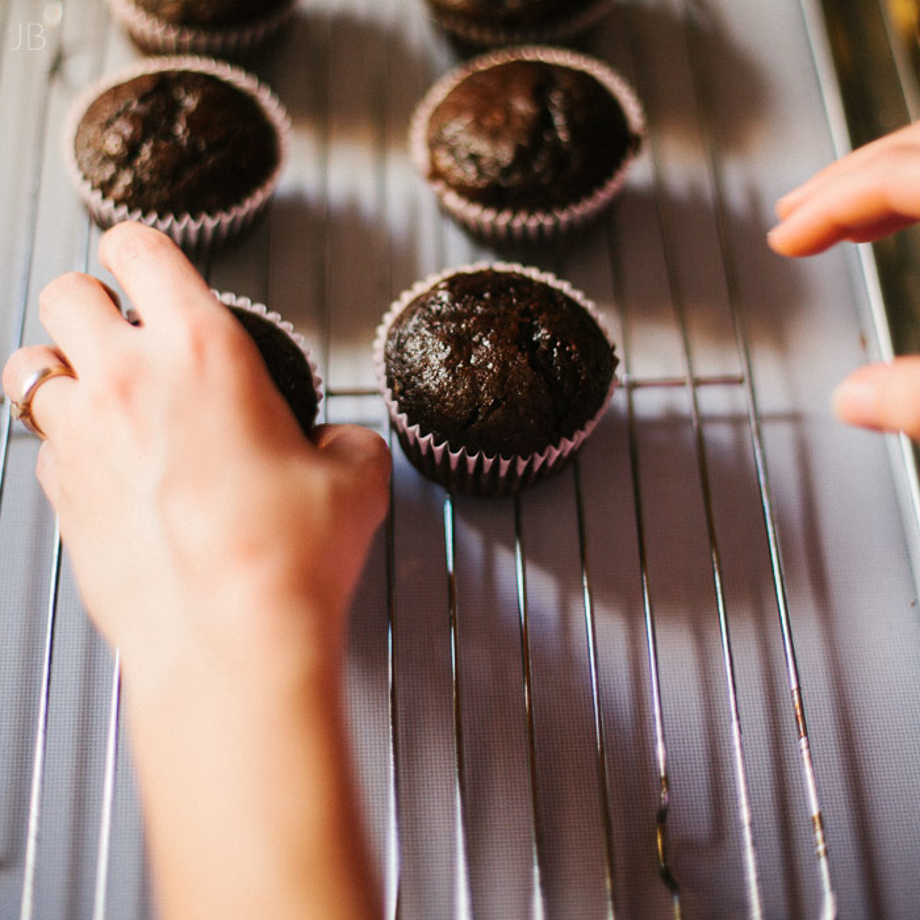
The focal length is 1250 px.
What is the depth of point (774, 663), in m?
0.361
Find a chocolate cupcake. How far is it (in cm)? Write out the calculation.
Location: (493, 376)
Opposite edges: (385, 394), (614, 355)
Span in pixels = sqrt((614 - 385)**2 + (394 - 355)**2) = 232 px
Actual span ~ 6.7 cm
Distance from the camera = focal length * actual span / span in pixels = 1250 * 6.7 / 232 = 36.1 cm
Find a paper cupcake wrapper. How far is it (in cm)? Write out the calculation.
Location: (479, 461)
Opposite edges: (476, 264), (484, 493)
Span in pixels = sqrt((484 - 476)**2 + (493 - 264)**2) = 229 px
Actual span ~ 6.6 cm
Distance from the camera = focal length * actual span / span in pixels = 1250 * 6.6 / 229 = 36.0 cm
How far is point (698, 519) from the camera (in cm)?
38.1
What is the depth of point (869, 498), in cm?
38.3
